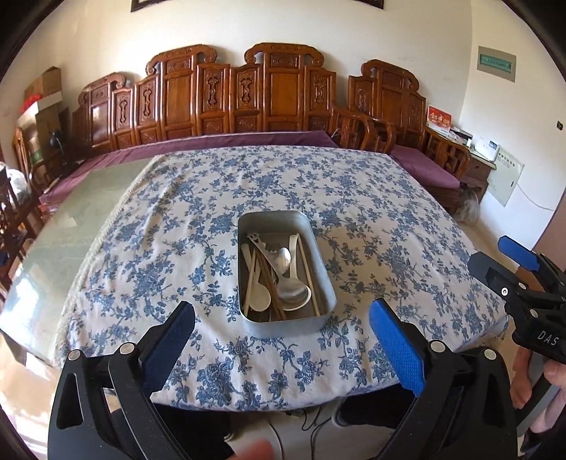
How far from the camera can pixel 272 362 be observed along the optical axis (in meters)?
0.25

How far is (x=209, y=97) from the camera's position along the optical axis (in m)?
1.14

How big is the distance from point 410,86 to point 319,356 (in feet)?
6.19

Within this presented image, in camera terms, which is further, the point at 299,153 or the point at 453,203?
the point at 453,203

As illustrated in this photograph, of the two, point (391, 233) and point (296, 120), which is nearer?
point (391, 233)

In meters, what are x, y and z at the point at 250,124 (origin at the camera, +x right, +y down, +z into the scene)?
(-0.209, -0.761, 1.269)

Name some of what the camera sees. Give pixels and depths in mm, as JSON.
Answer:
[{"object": "large metal spoon", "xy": [292, 291], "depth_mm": 303}, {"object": "white tablecloth", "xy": [212, 219], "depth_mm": 447}, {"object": "white spoon", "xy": [260, 299], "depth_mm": 285}, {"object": "carved wooden bench", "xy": [248, 96], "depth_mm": 1170}, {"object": "pale fork", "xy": [253, 239], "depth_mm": 381}, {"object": "grey metal tray", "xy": [287, 323], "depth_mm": 244}]

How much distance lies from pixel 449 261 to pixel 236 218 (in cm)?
49.7

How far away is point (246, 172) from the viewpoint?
607 millimetres

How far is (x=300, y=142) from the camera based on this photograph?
45.29 inches

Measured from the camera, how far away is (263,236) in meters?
0.41

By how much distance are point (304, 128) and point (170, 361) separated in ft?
4.91

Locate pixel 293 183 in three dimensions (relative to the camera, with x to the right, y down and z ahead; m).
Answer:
(0.028, -0.153, 0.571)

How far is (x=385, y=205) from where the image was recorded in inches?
20.84

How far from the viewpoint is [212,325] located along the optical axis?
0.918 ft

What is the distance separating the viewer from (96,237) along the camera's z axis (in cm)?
38.5

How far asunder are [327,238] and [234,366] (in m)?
0.29

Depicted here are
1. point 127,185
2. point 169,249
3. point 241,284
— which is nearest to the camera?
point 241,284
